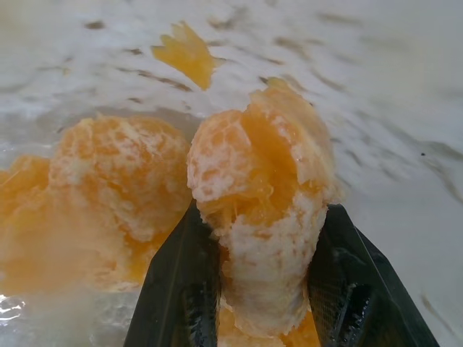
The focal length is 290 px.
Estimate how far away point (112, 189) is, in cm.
8.3
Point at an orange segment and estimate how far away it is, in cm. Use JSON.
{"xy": [185, 52], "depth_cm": 9.3}
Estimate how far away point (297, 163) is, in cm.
6.3
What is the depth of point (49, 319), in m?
0.11
